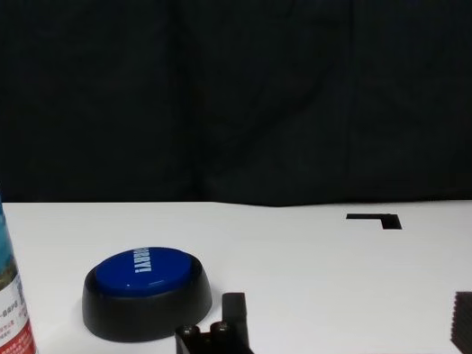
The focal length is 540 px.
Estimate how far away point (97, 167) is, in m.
0.617
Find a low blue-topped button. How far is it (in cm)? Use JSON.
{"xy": [140, 272], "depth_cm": 35.0}
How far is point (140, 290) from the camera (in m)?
0.336
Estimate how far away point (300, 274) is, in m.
0.417
